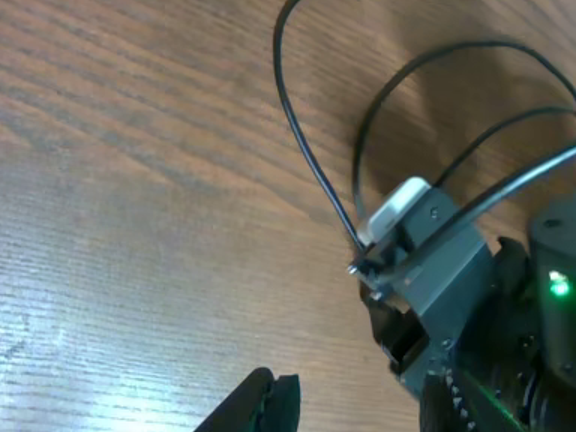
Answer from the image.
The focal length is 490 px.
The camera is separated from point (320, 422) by 14in.
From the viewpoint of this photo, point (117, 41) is 11in away.
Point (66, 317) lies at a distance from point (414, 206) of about 8in.
